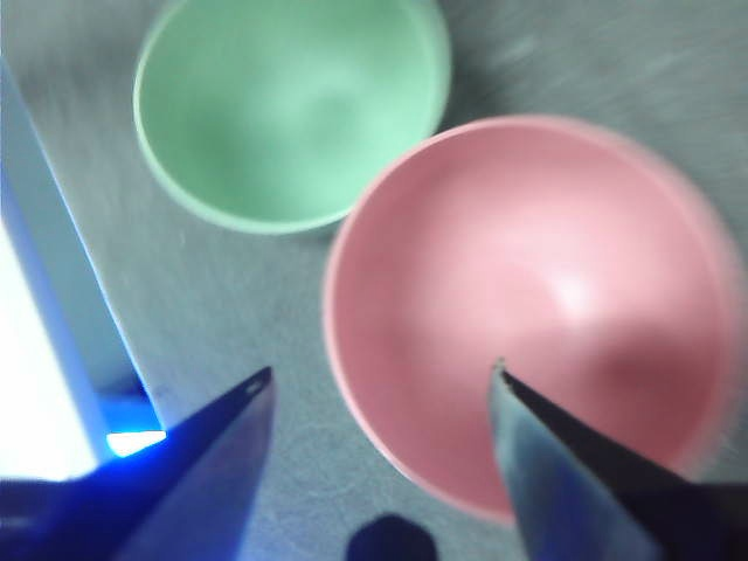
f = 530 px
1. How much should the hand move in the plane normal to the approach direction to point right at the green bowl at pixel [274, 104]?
left 0.062 m; up 0.056 m
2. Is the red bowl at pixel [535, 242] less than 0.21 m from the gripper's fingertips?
yes
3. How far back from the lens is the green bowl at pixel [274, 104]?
0.304 m
